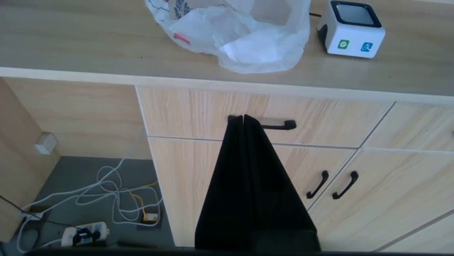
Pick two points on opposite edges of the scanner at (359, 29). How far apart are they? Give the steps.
Actual span ≈ 12.1 cm
Opposite edges: (319, 25), (385, 33)
Span in the image = √((385 - 319)² + (33 - 25)²) = 66 px
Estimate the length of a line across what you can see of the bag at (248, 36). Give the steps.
Actual span ≈ 22.2 cm
Opposite edges: (169, 36), (308, 36)
Span in the image = 308 - 169 = 139 px
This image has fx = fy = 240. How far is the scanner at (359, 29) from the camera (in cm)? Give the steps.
Distance = focal length · actual span / span in the image = 240 · 12.1 / 66 = 44.0 cm
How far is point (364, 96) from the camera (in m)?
0.397
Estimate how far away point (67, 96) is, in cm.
98.8
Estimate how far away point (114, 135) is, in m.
1.173
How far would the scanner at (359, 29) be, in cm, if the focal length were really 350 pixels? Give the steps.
Distance = focal length · actual span / span in the image = 350 · 12.1 / 66 = 64.2 cm
